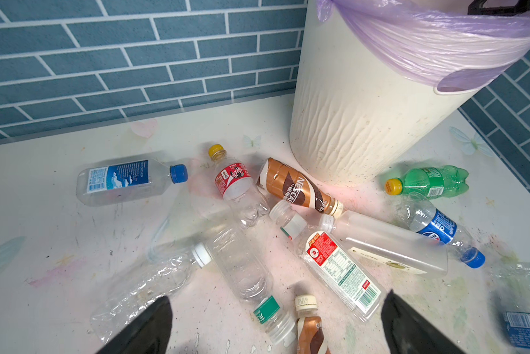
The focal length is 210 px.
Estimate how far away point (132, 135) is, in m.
0.453
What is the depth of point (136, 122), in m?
0.468
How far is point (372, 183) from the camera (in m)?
0.462
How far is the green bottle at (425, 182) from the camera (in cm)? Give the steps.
Physical size ≈ 15.4 cm
Edges: (384, 186), (464, 179)
Size in pixels = √((464 - 384)² + (186 - 179)²) = 80 px
Depth = focal length · physical size / size in pixels = 210 · 15.4 / 80 = 40.4 cm
